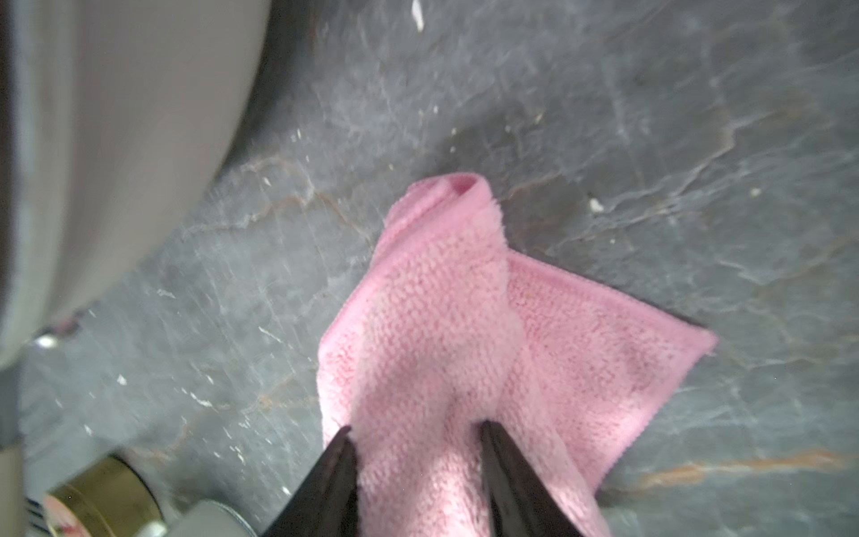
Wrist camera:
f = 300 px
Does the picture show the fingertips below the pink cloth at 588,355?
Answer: yes
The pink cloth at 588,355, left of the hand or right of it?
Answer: right
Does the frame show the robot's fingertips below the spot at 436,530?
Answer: no
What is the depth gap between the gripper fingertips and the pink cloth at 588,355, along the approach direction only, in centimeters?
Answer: 1.7
